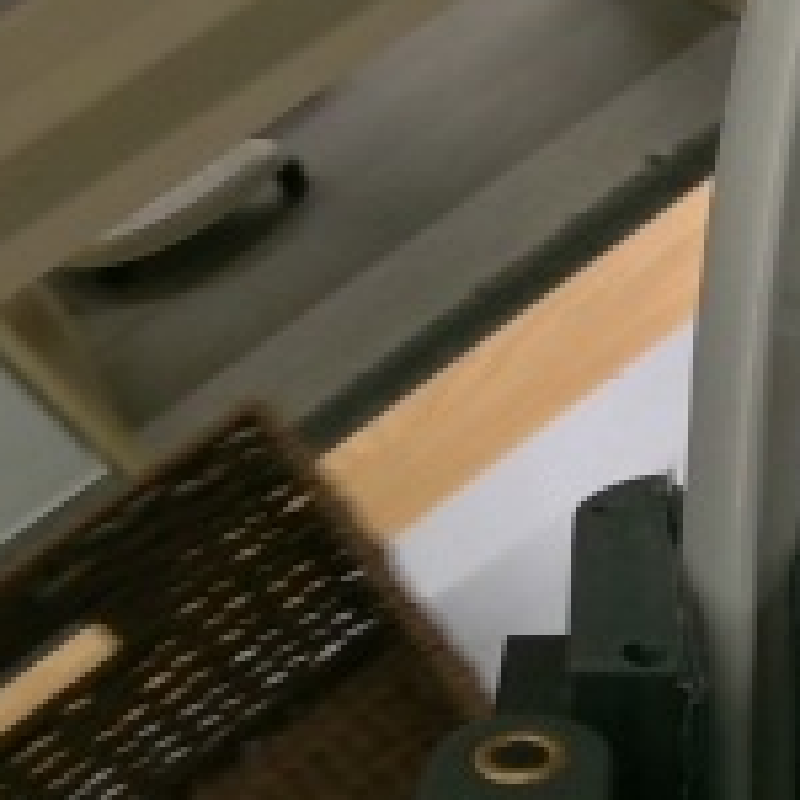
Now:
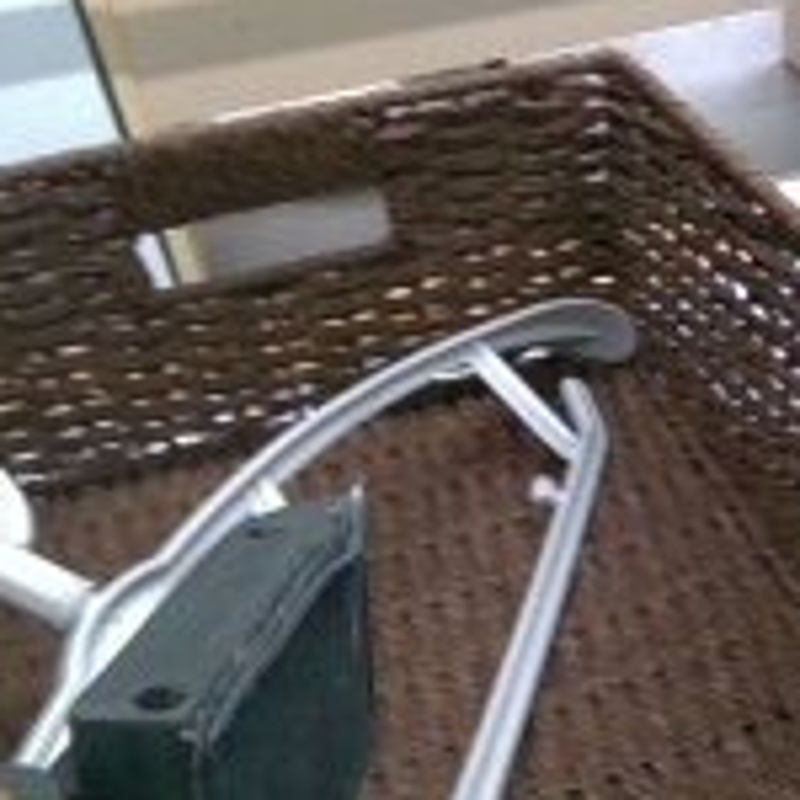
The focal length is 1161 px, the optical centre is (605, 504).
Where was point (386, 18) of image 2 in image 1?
[170, 112]
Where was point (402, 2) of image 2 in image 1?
[179, 91]
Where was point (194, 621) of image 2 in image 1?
on the gripper
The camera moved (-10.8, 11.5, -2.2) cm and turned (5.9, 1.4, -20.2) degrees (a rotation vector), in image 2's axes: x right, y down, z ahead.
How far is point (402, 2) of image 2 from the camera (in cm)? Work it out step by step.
Match in image 1: (179, 91)
Lens distortion: small
Corrected for the turn = (179, 91) rotated by (-5.9, -1.4, 20.2) degrees = (307, 95)
Shift in x = 307 - 402 = -95 px
Pixels from centre = 307 - 605 = -298 px
Depth = (focal length * move right - pixels from centre * move ahead) / shift = (1161 * (-10.8) - (-298) * (-2.2)) / (-95) = (-12538.8 - 655.6) / (-95) = -13194.4 / (-95) = 138.9 cm
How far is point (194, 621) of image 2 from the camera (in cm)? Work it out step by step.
Match in image 1: it moves with the camera, so can't triangulate
Depth by eye ≈ 8.0 cm
